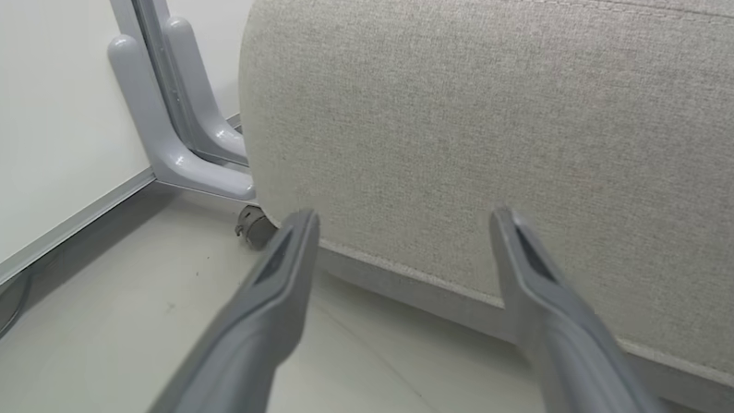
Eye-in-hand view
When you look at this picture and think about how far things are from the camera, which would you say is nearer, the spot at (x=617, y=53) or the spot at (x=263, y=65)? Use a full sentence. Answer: Checking the spot at (x=617, y=53) against the spot at (x=263, y=65), the one with less depth is the spot at (x=617, y=53).
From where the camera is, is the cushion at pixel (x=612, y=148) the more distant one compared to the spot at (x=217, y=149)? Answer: No
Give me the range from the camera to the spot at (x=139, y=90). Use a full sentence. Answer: The depth of the spot at (x=139, y=90) is 56.6 cm.
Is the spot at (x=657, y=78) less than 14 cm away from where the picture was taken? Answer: No
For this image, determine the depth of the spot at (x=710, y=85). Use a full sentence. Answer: The scene depth at the spot at (x=710, y=85) is 19.9 cm.
